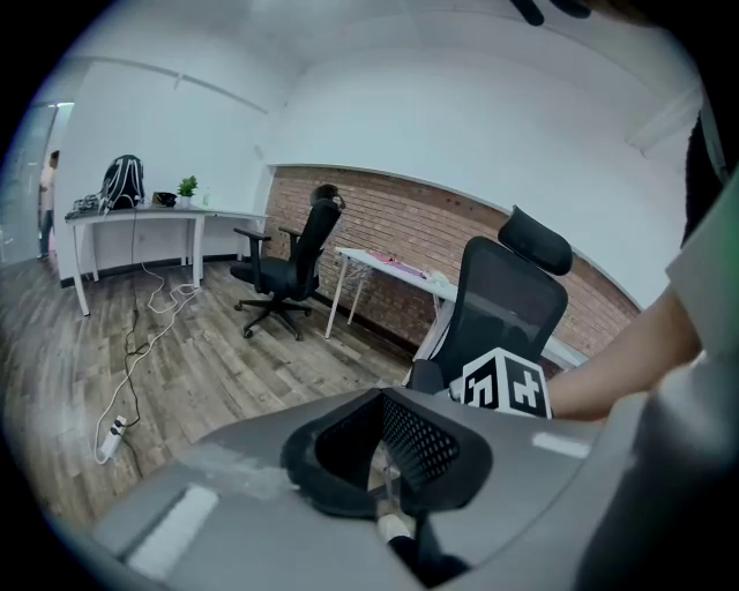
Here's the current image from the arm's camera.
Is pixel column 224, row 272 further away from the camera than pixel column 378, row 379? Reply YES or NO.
YES
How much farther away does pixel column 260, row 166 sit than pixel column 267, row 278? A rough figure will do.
approximately 67 centimetres
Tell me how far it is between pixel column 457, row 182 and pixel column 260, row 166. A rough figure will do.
approximately 236 centimetres
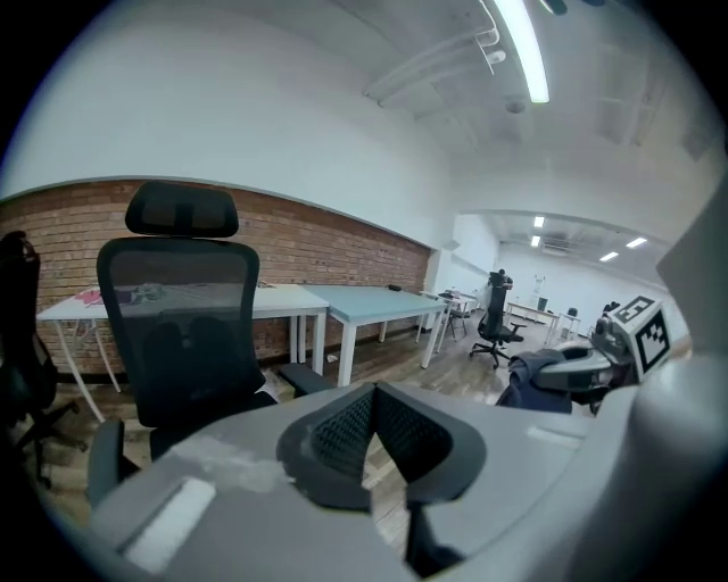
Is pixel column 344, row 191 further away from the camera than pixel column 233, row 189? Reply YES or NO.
YES
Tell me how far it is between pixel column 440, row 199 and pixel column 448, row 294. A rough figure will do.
approximately 144 centimetres
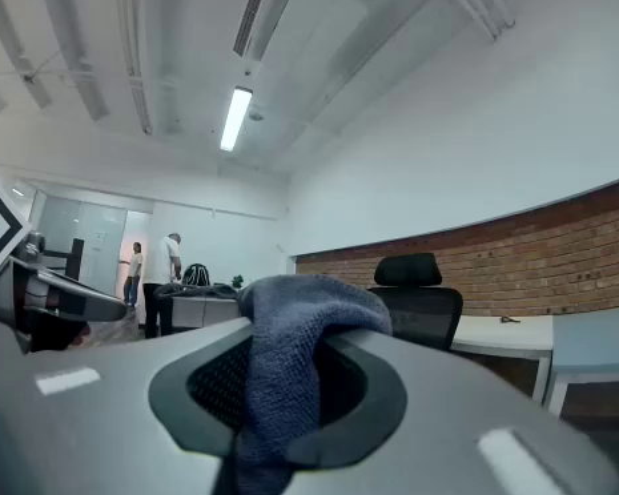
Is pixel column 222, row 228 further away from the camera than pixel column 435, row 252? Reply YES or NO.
YES
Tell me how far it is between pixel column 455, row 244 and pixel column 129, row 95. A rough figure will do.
approximately 430 centimetres
